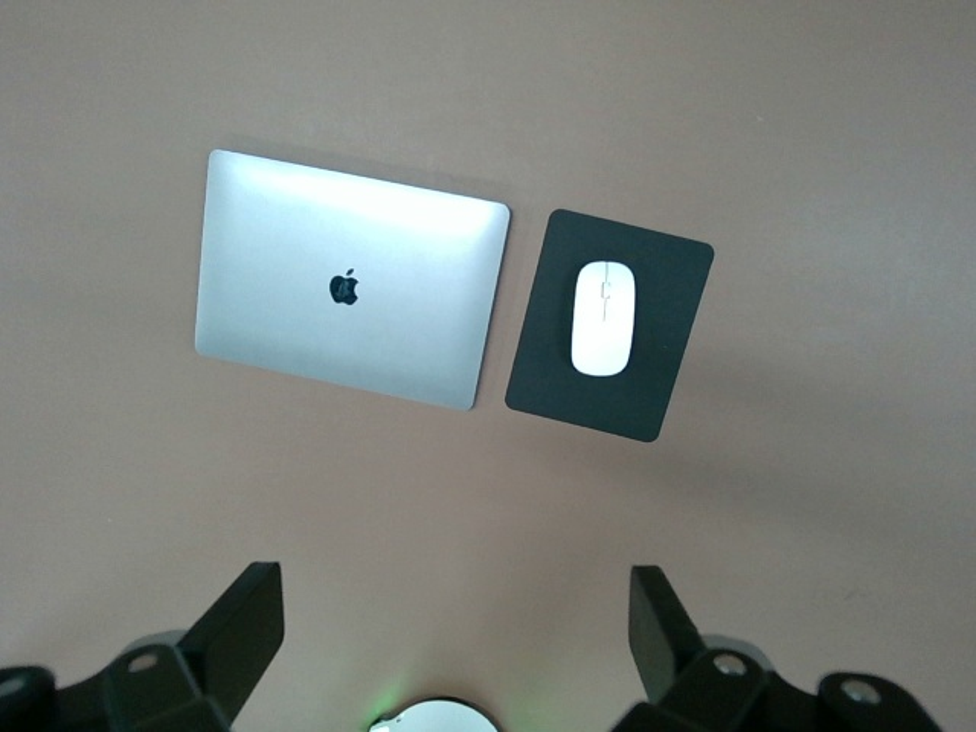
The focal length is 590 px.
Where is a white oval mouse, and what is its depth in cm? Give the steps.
Position in the image: (603, 317)
Endpoints: (599, 376), (607, 260)
Size in pixels = √((607 - 599)² + (376 - 260)²) = 116 px
Actual size ≈ 11.3 cm
Depth = focal length · actual size / size in pixels = 590 · 11.3 / 116 = 57.5 cm
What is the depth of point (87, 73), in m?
0.580
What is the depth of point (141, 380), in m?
0.644
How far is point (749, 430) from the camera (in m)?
0.610
